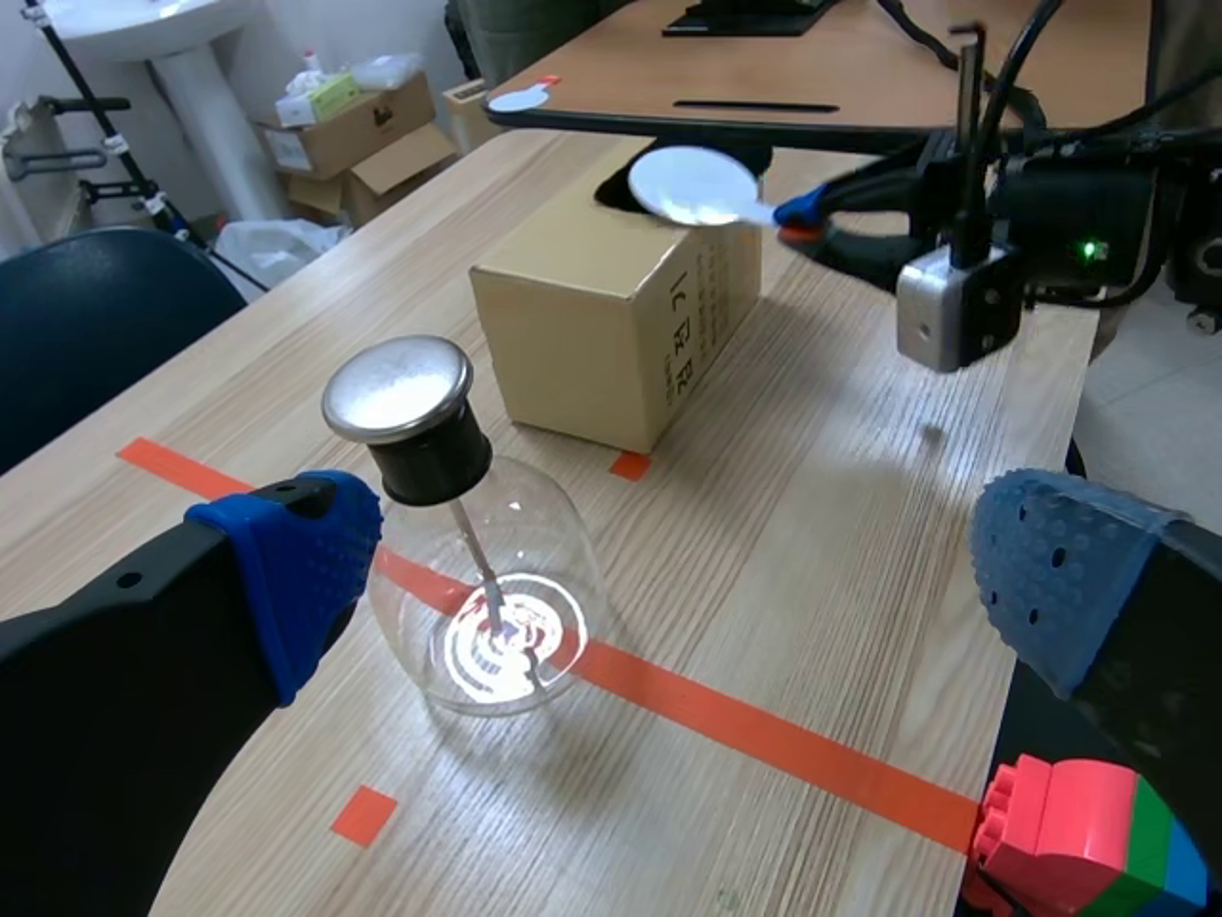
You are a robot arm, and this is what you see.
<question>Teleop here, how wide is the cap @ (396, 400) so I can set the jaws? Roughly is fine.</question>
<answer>About 0.06 m</answer>
